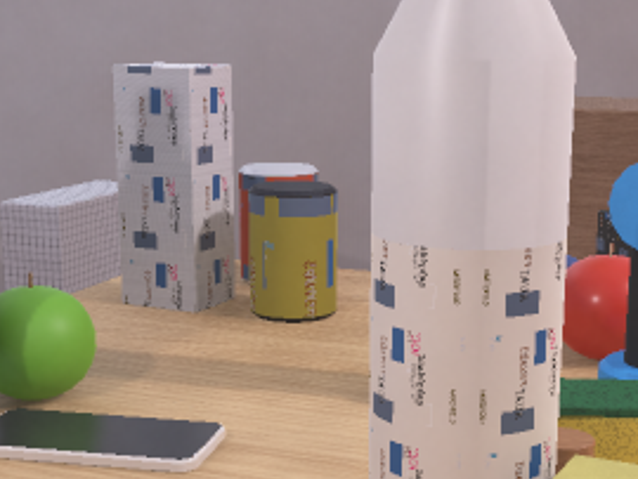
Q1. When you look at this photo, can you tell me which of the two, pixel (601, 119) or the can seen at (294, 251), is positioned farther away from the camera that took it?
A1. pixel (601, 119)

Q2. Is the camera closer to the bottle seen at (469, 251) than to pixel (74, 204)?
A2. yep

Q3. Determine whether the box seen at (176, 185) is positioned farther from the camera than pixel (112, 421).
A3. yep

